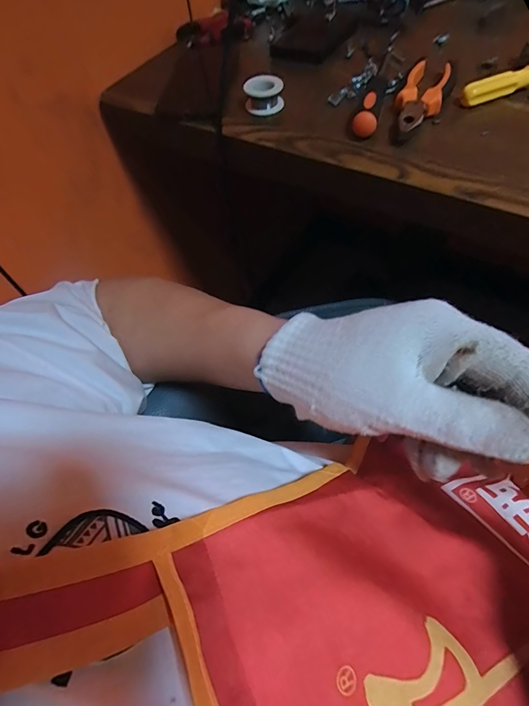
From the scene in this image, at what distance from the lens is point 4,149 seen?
18.33 inches

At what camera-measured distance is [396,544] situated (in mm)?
211

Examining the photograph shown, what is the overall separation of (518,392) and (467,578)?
105 mm

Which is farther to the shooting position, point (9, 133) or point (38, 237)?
point (38, 237)

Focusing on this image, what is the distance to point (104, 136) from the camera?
1.480ft

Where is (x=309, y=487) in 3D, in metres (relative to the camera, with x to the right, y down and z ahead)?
(0.026, 0.079, 0.222)

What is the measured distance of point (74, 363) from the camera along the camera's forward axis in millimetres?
256

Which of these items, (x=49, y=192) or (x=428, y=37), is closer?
(x=428, y=37)

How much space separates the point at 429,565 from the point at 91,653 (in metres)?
0.17

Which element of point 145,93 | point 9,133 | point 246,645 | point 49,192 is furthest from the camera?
point 49,192

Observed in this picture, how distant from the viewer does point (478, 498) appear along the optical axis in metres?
0.25

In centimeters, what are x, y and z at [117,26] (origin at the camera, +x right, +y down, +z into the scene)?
(-17.0, -37.6, 43.5)

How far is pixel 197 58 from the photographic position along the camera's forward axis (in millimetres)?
485

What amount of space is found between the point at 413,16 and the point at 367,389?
1.889 feet

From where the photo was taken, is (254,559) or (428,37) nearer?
(254,559)

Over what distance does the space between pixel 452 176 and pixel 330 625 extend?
1.162 ft

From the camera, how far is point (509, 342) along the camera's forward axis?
178 mm

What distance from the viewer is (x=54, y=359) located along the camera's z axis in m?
0.25

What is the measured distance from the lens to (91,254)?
716mm

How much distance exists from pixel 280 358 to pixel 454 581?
0.15m

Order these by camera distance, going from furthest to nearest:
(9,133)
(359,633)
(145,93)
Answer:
1. (145,93)
2. (9,133)
3. (359,633)

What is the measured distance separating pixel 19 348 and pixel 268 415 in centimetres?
25.0

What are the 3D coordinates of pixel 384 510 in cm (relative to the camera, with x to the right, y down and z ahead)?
(7.1, 9.4, 22.4)
